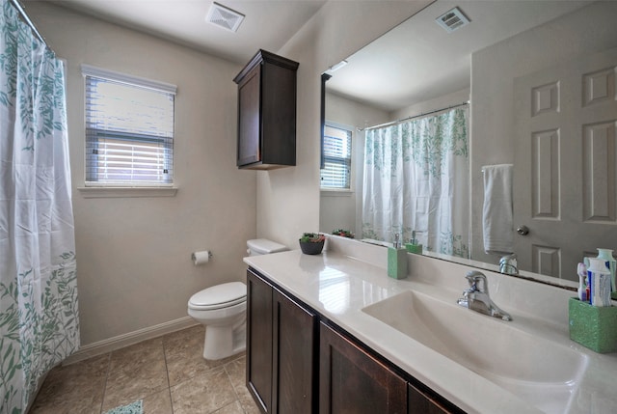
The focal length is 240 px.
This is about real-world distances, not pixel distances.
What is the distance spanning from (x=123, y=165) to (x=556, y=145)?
2.56 metres

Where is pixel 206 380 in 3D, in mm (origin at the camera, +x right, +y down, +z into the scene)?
(-684, 1167, 1632)

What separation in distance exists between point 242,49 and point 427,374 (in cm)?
262

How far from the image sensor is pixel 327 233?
1727 mm

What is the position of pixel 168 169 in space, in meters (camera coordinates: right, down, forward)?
(-1.24, -0.33, 2.14)

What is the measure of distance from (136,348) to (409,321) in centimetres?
218

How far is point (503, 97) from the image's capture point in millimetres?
876

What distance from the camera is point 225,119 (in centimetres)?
240

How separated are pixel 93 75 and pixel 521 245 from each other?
109 inches

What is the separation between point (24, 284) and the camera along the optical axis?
4.06ft

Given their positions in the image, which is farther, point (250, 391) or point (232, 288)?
point (232, 288)

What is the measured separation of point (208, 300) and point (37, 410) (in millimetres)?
1033

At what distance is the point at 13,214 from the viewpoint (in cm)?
117

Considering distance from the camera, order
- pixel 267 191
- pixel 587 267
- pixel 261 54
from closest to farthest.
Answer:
1. pixel 587 267
2. pixel 261 54
3. pixel 267 191

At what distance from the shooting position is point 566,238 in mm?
761

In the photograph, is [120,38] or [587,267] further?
[120,38]

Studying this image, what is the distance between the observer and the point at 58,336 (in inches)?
61.5

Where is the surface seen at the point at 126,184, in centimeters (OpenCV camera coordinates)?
(-146, -18, 196)

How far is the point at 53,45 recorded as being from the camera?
1709mm

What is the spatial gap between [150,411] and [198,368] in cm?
38

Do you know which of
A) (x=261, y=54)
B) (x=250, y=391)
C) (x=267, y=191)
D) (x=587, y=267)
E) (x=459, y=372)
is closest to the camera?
(x=459, y=372)

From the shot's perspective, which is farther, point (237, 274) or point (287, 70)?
point (237, 274)

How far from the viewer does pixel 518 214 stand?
2.80 feet
